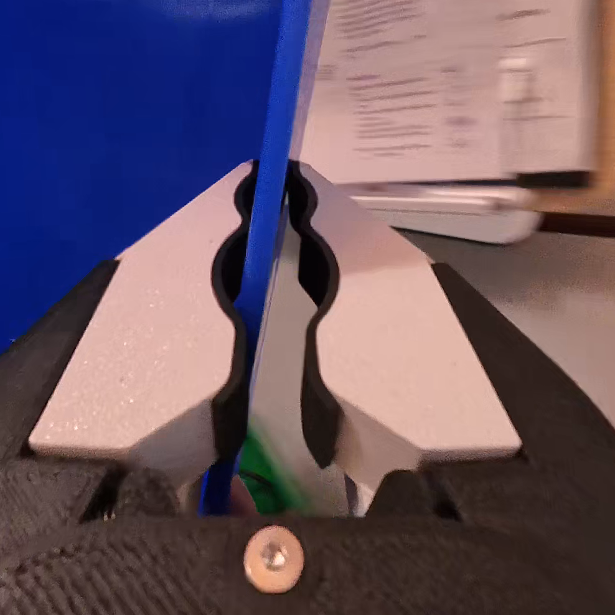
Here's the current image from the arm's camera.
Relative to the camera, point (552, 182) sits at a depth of 12.8 in.
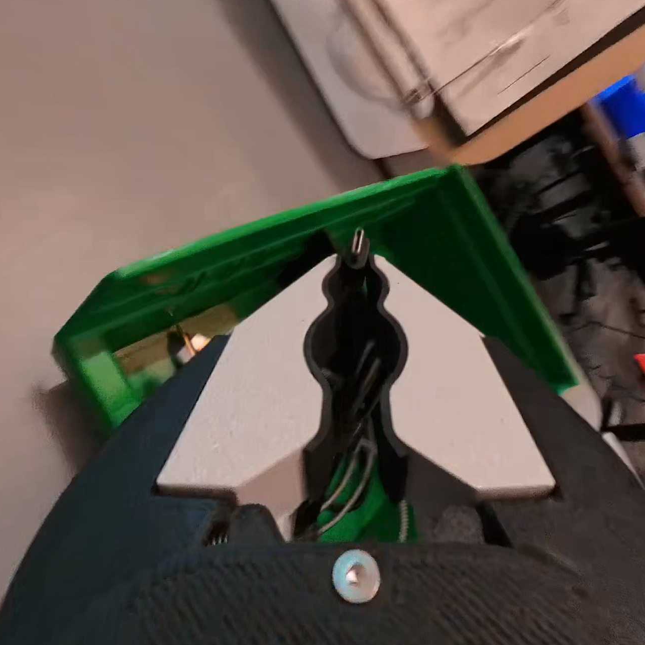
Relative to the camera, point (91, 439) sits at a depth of 8.7 in.
